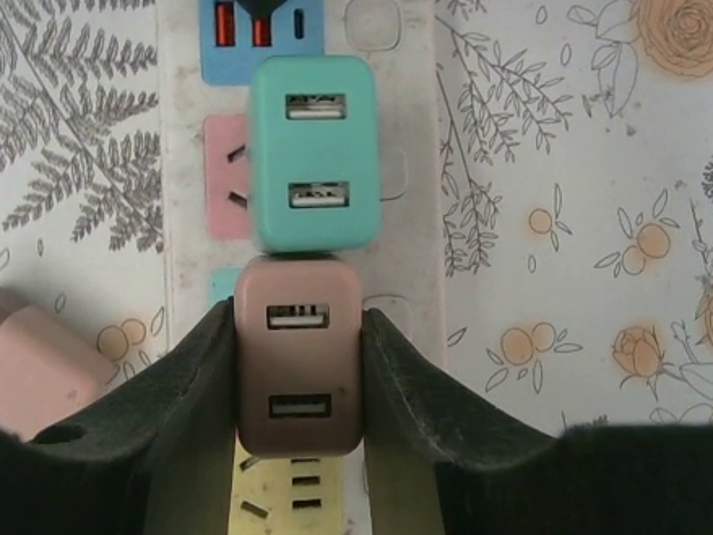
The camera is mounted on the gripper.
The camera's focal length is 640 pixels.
depth gap the spot at pixel 52,12 vs the brown plug near 298,379: 2.4 inches
depth gap the spot at pixel 595,116 vs the spot at pixel 328,101: 3.7 inches
depth gap the spot at pixel 83,384 vs the teal plug near 314,153: 1.8 inches
depth gap the spot at pixel 21,160 vs the spot at pixel 322,117: 2.4 inches
the spot at pixel 307,13 range from camera: 6.8 inches
Euclidean distance the brown plug near 298,379 to the teal plug near 314,153: 1.8 inches
